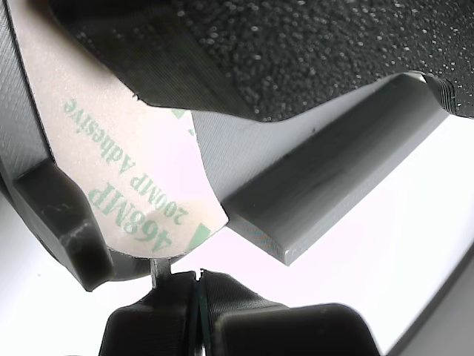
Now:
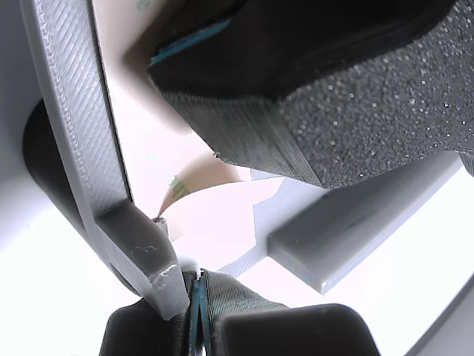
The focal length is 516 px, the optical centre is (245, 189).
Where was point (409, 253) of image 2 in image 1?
[397, 229]
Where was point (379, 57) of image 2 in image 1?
out of view
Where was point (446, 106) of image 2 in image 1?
[398, 6]
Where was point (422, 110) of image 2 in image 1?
[366, 10]
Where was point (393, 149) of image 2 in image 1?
[339, 66]
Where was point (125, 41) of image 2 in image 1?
out of view
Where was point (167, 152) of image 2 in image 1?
[89, 103]
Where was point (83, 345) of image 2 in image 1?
[47, 338]
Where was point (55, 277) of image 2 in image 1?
[8, 265]
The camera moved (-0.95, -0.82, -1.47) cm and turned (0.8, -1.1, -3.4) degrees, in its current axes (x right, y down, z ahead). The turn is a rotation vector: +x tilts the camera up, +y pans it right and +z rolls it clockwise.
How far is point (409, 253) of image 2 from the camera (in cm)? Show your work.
Match in image 1: (397, 229)
Lens distortion: too large to triangulate
Depth by eye: about 38.9 cm
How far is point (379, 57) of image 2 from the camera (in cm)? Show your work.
Match in image 1: out of view, so can't triangulate
Depth by eye: about 6.0 cm
